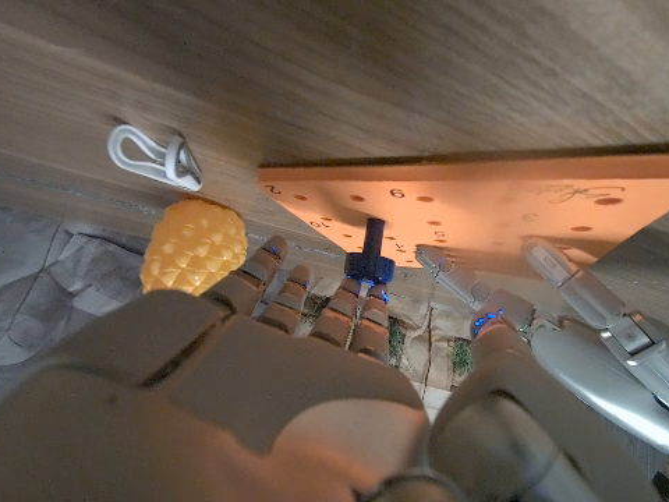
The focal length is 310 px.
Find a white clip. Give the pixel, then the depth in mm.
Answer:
(151, 151), 187 mm

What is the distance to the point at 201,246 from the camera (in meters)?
0.260

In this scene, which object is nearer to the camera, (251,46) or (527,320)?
(251,46)

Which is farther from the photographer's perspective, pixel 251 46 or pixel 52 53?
pixel 52 53

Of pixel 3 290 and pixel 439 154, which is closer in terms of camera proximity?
pixel 439 154

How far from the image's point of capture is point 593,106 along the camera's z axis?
10.2cm

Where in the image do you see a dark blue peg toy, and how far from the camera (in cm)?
(372,254), 18.3 cm

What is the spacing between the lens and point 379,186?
161 mm

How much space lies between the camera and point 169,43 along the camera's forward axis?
4.40 inches

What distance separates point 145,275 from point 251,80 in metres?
0.200

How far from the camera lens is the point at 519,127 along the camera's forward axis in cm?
11.8

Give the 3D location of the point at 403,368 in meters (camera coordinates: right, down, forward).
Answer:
(0.163, 0.257, 0.714)

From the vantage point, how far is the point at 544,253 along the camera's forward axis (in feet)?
0.597

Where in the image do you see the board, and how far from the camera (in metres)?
(521, 188), 0.137 metres

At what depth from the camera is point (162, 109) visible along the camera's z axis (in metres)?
0.153

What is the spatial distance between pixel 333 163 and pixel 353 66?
0.070m

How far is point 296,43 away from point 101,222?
21.27 inches

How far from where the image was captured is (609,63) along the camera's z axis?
0.284ft

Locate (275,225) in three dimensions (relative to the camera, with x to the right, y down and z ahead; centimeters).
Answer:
(-6.1, -2.4, 32.3)

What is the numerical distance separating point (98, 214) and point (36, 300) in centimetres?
21.1
